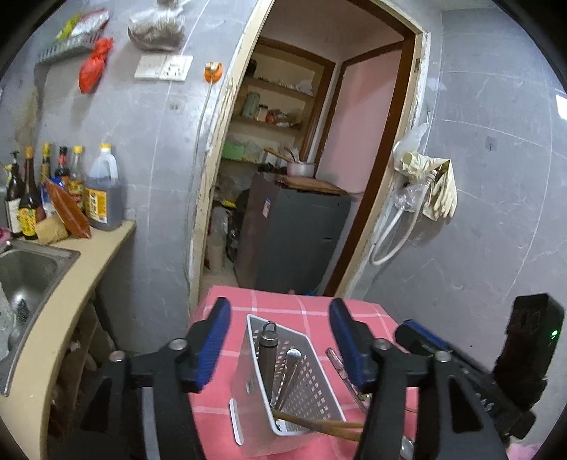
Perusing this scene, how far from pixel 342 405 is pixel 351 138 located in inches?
60.92

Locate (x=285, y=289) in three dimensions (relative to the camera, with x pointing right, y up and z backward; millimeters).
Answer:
(37, -282, -1423)

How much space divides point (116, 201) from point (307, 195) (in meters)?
0.92

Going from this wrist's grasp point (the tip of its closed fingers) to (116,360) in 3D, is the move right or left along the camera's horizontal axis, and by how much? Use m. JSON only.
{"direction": "left", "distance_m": 0.067}

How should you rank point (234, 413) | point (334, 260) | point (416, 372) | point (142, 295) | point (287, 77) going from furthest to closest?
1. point (287, 77)
2. point (334, 260)
3. point (142, 295)
4. point (234, 413)
5. point (416, 372)

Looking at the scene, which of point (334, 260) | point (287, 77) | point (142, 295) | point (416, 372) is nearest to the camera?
point (416, 372)

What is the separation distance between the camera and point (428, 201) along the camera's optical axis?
0.68 metres

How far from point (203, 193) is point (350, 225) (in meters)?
0.92

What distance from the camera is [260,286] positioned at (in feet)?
4.47

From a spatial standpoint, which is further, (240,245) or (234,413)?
(240,245)

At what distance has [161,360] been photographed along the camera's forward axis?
0.222 feet

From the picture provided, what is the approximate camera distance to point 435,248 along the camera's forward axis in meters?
0.71

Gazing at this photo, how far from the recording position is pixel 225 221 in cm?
162.8

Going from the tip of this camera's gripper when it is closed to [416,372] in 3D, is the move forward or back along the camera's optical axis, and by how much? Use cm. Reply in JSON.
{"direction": "back", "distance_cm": 6.7}

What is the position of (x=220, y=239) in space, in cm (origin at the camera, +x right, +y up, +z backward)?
(-46.7, 5.7, -167.2)

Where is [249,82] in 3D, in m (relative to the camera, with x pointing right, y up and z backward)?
(-0.271, 1.459, -1.528)

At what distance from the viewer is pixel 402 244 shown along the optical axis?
0.84 meters

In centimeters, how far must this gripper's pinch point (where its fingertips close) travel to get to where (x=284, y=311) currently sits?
31.9

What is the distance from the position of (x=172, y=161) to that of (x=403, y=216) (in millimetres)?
897

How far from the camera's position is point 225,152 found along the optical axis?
1624 millimetres

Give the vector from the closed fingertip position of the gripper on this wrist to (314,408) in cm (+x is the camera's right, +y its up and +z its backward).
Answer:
(3.6, -13.6, -5.1)

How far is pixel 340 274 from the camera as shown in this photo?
108.3 cm

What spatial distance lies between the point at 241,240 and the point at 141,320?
97.7 cm

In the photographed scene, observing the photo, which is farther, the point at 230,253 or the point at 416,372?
the point at 230,253

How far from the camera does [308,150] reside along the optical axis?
1838 mm

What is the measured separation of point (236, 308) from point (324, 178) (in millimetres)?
1506

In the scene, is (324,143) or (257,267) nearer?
(257,267)
